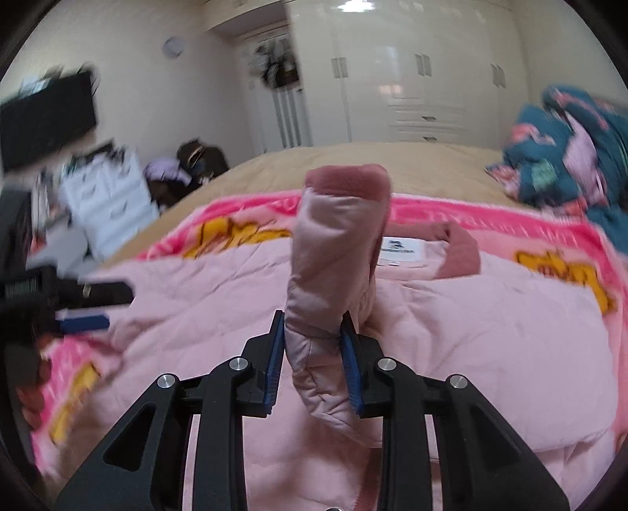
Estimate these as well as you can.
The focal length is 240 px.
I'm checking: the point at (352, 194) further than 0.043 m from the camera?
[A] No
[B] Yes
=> B
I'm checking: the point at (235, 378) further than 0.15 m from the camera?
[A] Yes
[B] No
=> B
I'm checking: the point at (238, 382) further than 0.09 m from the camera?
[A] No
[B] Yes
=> A
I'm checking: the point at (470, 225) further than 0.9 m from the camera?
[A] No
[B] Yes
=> A
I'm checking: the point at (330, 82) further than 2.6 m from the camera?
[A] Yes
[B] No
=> B
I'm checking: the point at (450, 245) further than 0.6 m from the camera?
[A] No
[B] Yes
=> A
